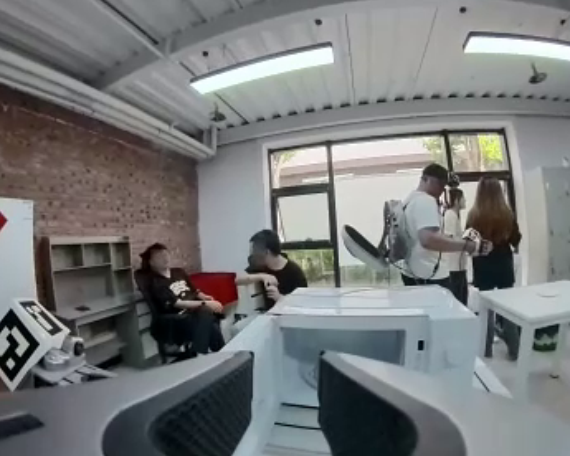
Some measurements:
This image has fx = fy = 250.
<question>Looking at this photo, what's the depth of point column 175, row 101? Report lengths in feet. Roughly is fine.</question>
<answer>9 ft</answer>
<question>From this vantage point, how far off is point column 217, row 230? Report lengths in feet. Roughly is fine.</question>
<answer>13 ft</answer>
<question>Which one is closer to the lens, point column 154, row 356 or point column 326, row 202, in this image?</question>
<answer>point column 154, row 356</answer>
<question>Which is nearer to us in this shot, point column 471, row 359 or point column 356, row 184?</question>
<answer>point column 471, row 359</answer>
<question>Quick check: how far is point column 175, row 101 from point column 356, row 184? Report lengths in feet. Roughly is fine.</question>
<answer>9 ft</answer>
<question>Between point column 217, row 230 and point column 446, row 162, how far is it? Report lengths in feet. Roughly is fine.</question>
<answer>12 ft</answer>
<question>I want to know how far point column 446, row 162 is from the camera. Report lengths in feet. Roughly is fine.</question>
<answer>10 ft</answer>
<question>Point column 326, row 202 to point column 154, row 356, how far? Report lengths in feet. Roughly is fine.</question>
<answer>10 ft</answer>
